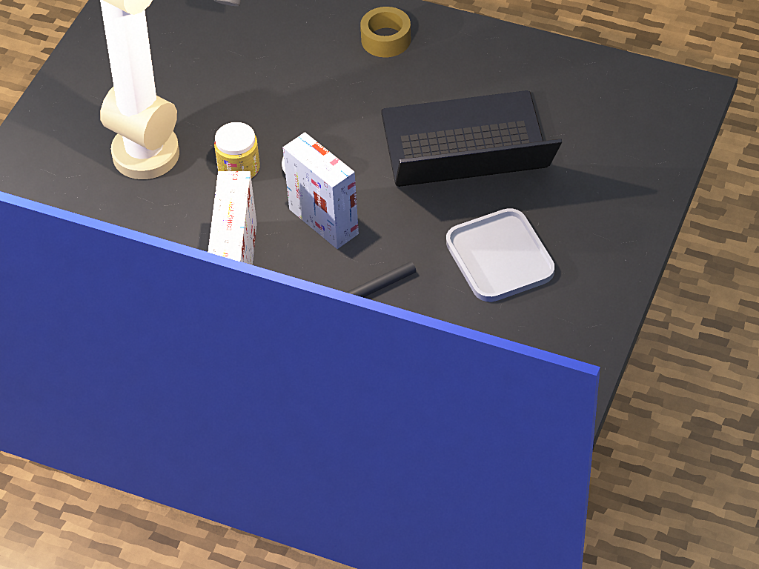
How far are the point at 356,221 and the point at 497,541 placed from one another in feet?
2.301

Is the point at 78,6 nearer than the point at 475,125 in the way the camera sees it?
No

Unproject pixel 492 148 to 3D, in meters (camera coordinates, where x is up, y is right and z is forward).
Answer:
(0.268, 0.223, 3.869)

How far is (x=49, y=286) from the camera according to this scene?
3839 mm

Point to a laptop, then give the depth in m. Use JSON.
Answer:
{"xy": [465, 134], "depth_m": 4.130}

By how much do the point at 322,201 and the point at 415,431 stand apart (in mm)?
503

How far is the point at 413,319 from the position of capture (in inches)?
136.42

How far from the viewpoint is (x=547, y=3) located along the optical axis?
209.15 inches

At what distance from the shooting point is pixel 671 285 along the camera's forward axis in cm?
468.8

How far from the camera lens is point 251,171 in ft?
13.343

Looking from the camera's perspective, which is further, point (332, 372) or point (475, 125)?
point (475, 125)

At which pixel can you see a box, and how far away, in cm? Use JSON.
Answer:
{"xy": [321, 190], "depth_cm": 386.1}

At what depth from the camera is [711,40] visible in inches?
204.82

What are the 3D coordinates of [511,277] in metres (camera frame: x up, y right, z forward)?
(0.014, 0.261, 3.896)

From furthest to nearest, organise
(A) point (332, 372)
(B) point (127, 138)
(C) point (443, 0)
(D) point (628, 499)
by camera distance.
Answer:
(C) point (443, 0) > (D) point (628, 499) > (B) point (127, 138) > (A) point (332, 372)

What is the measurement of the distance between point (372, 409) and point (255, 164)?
0.639m

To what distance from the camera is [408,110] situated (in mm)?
4179

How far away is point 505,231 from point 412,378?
506 mm

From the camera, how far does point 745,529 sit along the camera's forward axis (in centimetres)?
425.9
